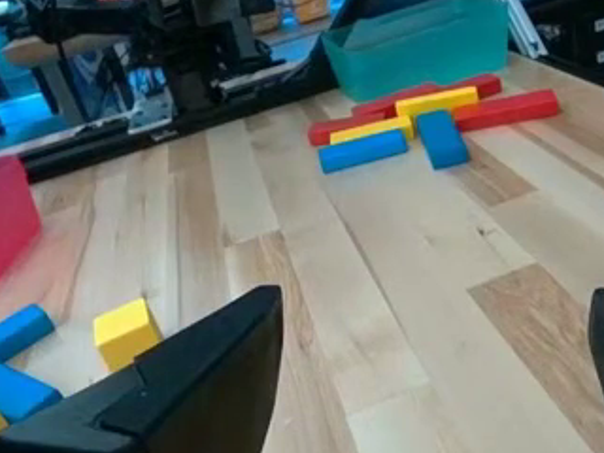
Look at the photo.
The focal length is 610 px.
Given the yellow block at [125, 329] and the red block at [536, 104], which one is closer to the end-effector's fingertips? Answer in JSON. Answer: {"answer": "yellow block"}
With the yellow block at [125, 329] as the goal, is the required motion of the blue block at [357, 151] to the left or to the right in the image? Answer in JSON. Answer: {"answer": "left"}
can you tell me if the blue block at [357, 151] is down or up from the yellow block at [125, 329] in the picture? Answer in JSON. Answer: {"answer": "up"}
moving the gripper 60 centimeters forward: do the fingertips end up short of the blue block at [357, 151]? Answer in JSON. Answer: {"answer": false}
